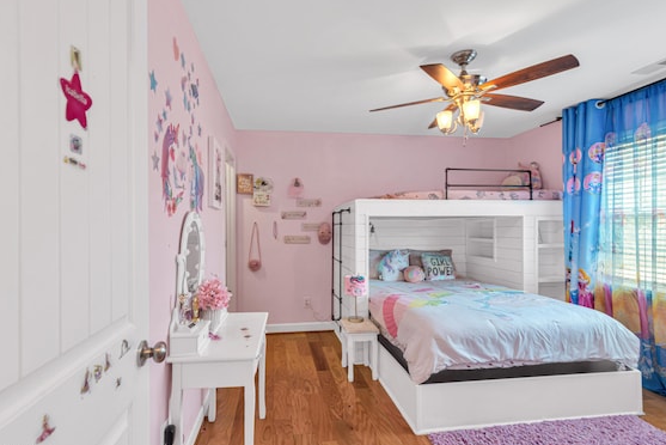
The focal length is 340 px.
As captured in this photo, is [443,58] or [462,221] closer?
[443,58]

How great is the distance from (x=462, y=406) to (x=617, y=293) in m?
1.90

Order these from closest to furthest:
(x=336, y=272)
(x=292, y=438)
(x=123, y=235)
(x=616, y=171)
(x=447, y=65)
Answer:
1. (x=123, y=235)
2. (x=292, y=438)
3. (x=447, y=65)
4. (x=616, y=171)
5. (x=336, y=272)

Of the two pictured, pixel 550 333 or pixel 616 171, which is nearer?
pixel 550 333

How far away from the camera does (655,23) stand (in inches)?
76.8

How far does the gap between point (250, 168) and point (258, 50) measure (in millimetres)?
1950

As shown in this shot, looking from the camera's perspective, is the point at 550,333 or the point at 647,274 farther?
the point at 647,274

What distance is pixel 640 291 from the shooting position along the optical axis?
2793 mm

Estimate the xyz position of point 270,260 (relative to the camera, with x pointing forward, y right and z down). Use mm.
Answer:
(4024, -748, 447)

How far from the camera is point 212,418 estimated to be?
7.22 feet

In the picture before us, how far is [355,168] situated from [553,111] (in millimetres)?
2114

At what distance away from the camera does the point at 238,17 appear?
183 centimetres

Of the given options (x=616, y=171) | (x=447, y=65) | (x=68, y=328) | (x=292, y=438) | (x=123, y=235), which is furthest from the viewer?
(x=616, y=171)

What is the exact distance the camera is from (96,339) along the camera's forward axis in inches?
25.9

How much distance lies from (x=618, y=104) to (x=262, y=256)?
148 inches

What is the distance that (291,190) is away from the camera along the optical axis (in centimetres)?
407

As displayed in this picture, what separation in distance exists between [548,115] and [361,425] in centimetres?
346

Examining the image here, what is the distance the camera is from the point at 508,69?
2.51m

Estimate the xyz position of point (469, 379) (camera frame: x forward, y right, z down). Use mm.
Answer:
(2181, 858, 993)

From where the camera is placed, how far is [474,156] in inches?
177

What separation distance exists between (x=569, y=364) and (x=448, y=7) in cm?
233

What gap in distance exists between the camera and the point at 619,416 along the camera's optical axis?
2.27 meters

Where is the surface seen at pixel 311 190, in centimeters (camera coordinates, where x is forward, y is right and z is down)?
(412, -27, -39)
